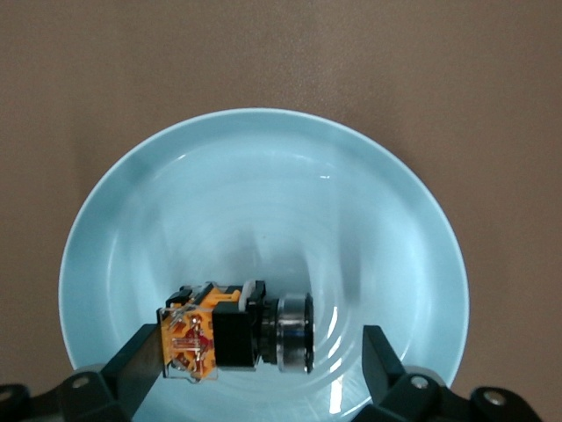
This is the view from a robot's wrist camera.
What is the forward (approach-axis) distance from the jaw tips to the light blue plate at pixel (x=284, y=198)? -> 0.007m
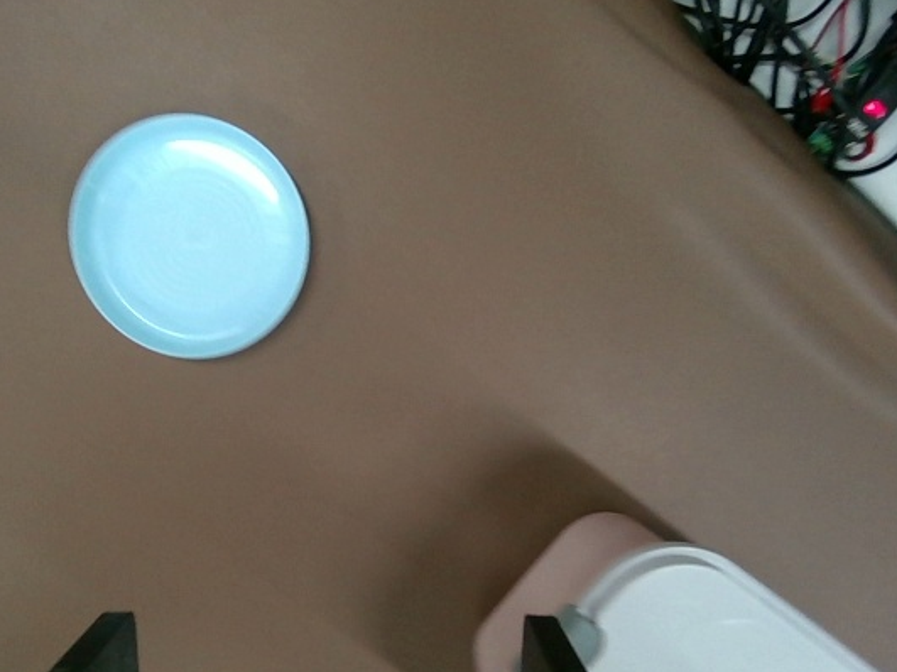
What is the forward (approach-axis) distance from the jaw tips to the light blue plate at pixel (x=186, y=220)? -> 0.380m
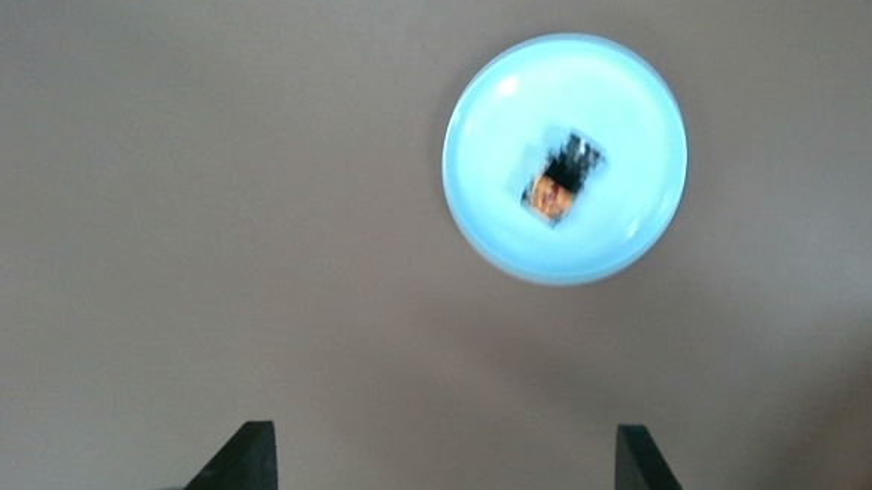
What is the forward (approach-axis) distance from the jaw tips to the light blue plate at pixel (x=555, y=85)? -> 0.295m
